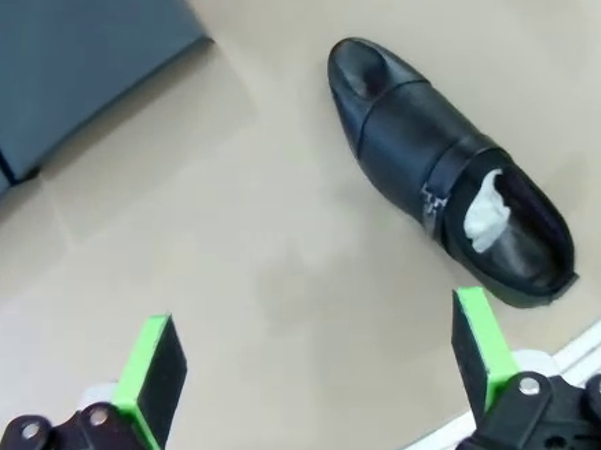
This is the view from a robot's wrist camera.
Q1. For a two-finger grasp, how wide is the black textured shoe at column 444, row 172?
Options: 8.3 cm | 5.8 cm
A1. 8.3 cm

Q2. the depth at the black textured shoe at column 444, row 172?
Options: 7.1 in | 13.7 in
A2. 13.7 in

